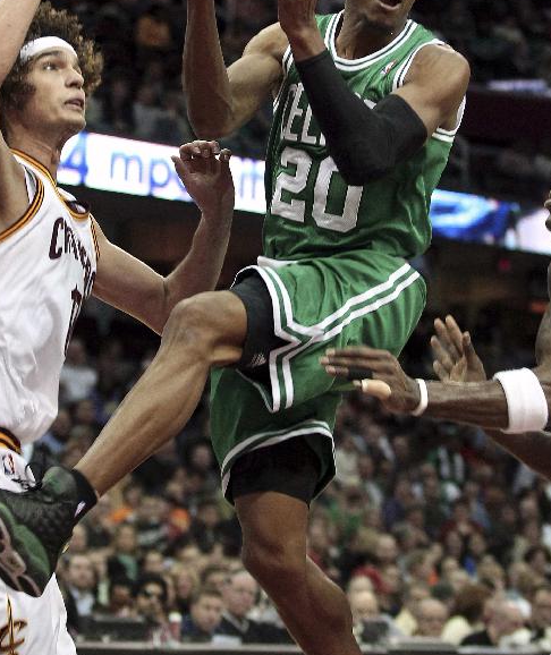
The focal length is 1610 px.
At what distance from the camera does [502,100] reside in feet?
73.5

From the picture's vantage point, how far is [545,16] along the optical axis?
23.6 m

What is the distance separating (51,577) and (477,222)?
560 inches

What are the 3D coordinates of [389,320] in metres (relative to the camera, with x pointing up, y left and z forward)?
(0.02, -0.34, 4.80)

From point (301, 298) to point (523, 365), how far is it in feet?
49.0

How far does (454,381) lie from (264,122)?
1189cm

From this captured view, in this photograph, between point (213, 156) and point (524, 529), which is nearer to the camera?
point (213, 156)

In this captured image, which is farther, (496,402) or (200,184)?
(200,184)

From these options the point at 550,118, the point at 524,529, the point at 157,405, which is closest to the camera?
the point at 157,405

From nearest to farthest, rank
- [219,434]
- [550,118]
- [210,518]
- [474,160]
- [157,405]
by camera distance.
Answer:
[157,405]
[219,434]
[210,518]
[474,160]
[550,118]

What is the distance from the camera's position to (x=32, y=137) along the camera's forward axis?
15.6ft

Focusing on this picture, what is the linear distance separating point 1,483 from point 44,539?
0.38 meters

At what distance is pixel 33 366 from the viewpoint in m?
4.46

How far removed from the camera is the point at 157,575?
35.7 ft

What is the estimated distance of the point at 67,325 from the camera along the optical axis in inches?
181

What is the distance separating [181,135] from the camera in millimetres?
15313

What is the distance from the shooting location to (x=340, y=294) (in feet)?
15.5

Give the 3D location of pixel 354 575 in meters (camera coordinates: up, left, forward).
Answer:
(-1.93, -0.61, 12.55)

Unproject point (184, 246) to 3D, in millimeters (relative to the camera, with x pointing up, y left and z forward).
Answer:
(935, 1052, 18592)

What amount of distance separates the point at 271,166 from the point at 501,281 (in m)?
16.7

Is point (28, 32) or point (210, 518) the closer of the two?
point (28, 32)

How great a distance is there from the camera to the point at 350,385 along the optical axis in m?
4.75

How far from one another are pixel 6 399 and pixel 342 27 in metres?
1.75
